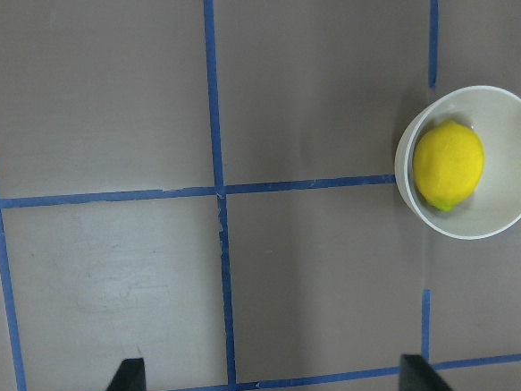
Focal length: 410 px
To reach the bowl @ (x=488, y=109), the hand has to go right.
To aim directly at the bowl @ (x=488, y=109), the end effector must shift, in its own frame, up.
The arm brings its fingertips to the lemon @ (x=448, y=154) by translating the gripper 19.6 centimetres right, 9.0 centimetres up and 26.6 centimetres forward.
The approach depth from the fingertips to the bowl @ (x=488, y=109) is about 28.6 centimetres.
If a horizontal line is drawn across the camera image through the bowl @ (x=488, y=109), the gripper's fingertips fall below it.
